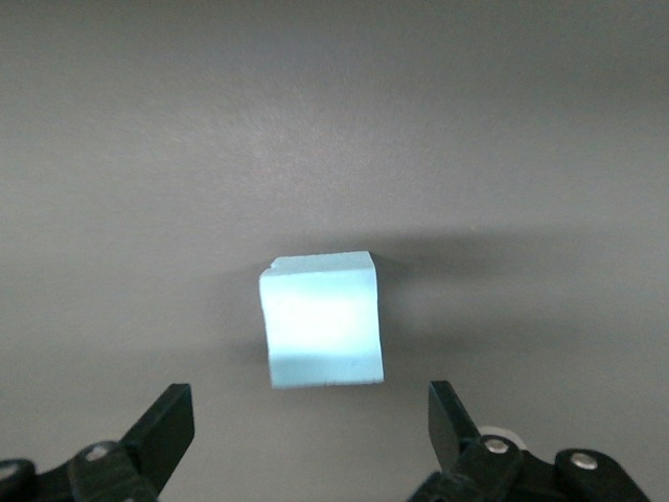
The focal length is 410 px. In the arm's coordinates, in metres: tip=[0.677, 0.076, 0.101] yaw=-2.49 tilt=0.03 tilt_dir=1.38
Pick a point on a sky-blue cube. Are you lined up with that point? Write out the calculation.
Sky-blue cube: at (321, 320)
Where the gripper would land: (319, 369)
Offset right in the picture ~ 0.002 m
Offset up in the picture ~ 0.025 m
Picture right, in the arm's axes = (cos(yaw), sin(yaw)) = (cos(-2.49), sin(-2.49)) = (-0.795, -0.606)
Picture up, in the arm's axes = (-sin(yaw), cos(yaw)) = (0.606, -0.795)
Move = offset right * picture right + offset up * picture up = 0.002 * (-0.795, -0.606) + 0.025 * (0.606, -0.795) = (0.014, -0.021) m
New position = tip + move = (0.677, 0.076) + (0.014, -0.021) = (0.691, 0.055) m
Length of the move = sqrt(0.014**2 + (-0.021)**2) = 0.025 m
Lined up (within 0.02 m)? 0.025 >= 0.02, so no
